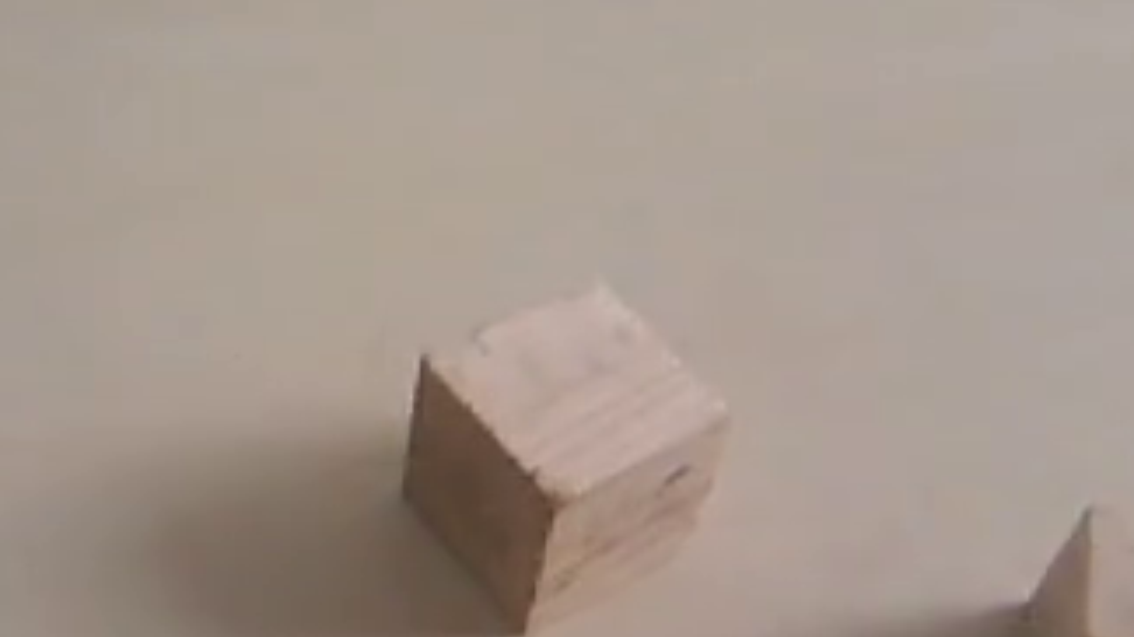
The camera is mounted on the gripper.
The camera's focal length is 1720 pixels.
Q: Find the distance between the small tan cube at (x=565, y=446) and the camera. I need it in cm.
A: 35.9 cm
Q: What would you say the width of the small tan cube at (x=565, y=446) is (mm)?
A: 65 mm
